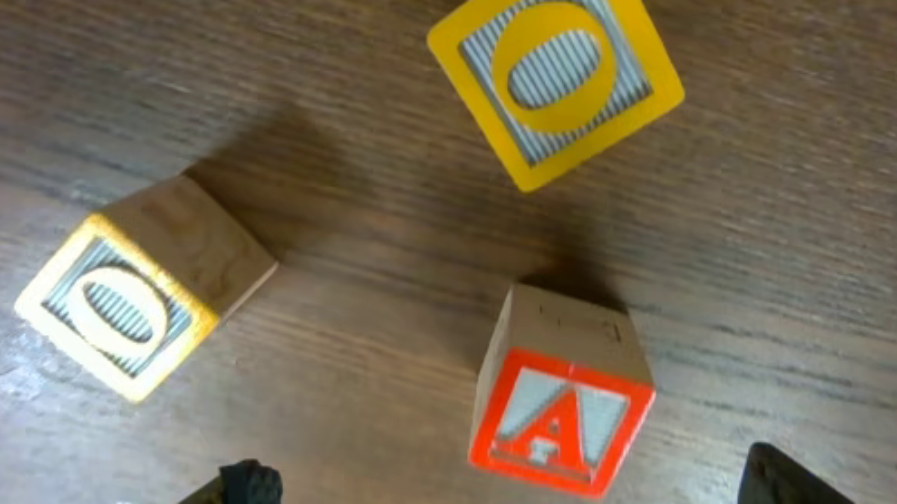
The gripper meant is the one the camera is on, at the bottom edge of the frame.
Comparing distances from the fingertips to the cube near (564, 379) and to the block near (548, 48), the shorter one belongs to the cube.
